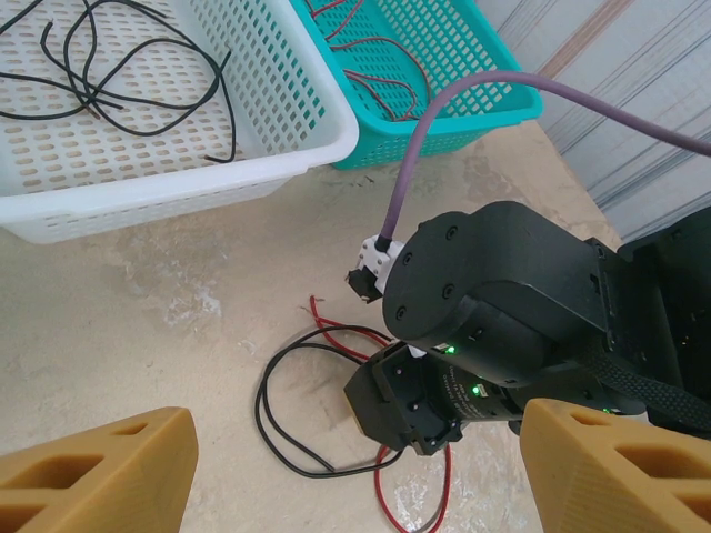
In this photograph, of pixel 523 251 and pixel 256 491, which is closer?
pixel 523 251

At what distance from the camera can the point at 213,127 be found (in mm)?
395

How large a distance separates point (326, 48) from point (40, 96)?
0.752 ft

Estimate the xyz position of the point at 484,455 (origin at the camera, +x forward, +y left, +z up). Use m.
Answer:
(0.371, -0.116, -0.166)

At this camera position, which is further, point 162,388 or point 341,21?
point 341,21

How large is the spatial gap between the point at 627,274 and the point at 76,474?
0.195m

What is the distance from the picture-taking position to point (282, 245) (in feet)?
1.244

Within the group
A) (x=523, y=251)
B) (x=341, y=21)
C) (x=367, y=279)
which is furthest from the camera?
(x=341, y=21)

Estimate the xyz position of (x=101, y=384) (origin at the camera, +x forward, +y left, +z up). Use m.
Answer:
(0.277, 0.161, -0.078)

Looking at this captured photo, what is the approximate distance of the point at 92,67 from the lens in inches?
14.53

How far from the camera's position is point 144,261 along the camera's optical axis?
0.323 meters

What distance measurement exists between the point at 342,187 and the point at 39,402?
0.301 m

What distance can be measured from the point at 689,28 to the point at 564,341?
62.5cm

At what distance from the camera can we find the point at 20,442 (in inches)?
9.74

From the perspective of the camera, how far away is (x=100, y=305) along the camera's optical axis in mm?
297

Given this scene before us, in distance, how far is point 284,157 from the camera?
0.285m

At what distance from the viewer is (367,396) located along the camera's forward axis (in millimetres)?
279

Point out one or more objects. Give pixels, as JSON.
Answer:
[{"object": "red strand", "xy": [329, 334]}]
